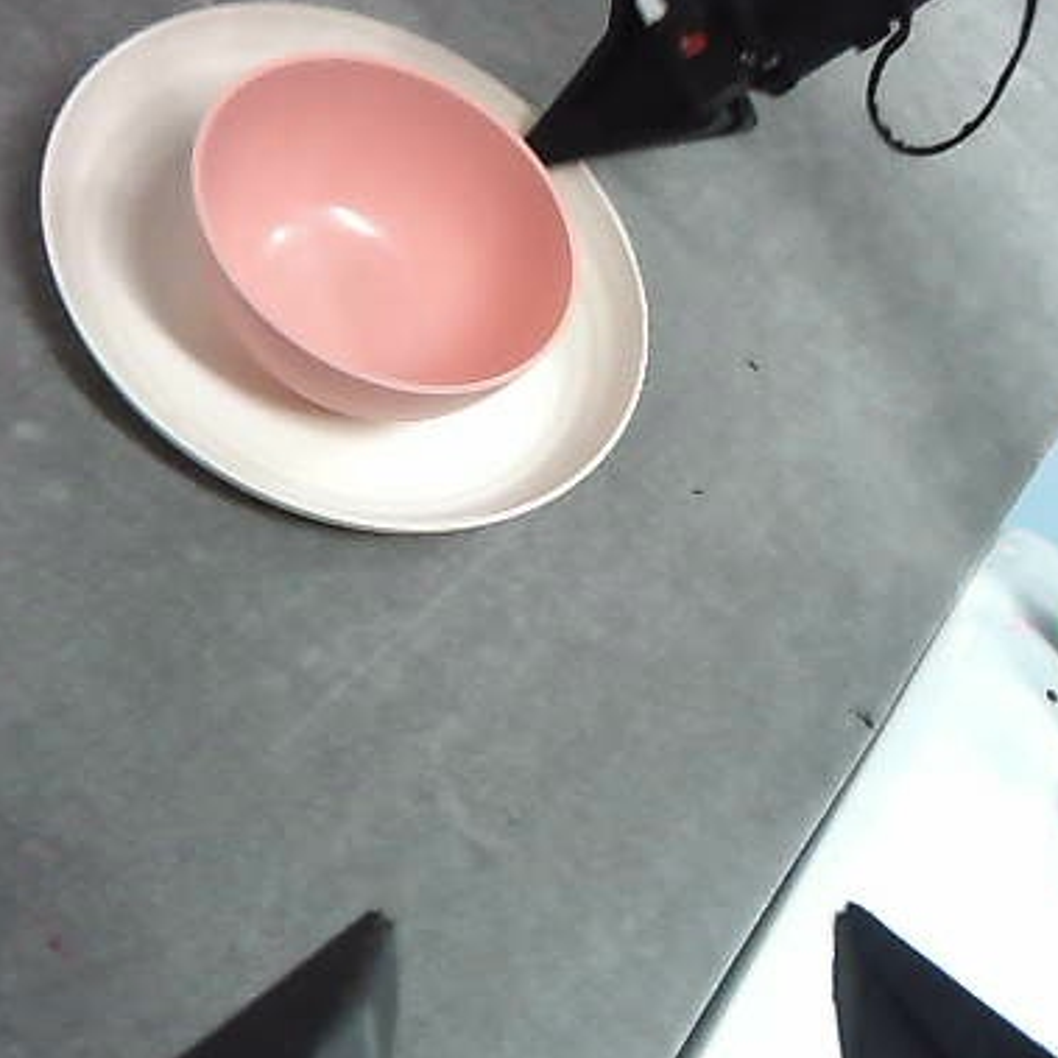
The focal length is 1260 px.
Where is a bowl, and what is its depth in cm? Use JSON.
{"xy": [383, 227], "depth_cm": 45.5}
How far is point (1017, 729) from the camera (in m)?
0.504
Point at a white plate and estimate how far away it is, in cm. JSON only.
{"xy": [115, 213], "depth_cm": 40.4}
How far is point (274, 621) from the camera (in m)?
0.378
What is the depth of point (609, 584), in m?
0.444
